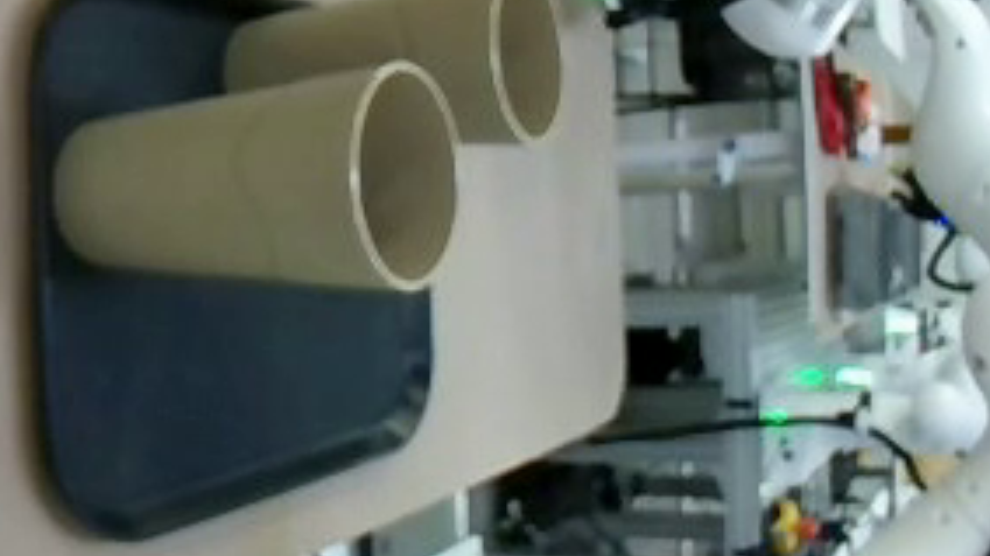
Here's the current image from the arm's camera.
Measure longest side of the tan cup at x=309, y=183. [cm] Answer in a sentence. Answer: At its longest, the tan cup at x=309, y=183 measures roughly 16.8 centimeters.
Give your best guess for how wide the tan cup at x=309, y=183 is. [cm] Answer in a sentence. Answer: To fit around the tan cup at x=309, y=183, the fingers should spread 7.1 centimeters.
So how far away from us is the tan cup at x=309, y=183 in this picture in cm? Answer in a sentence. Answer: The tan cup at x=309, y=183 sits 45.7 centimeters from the camera.
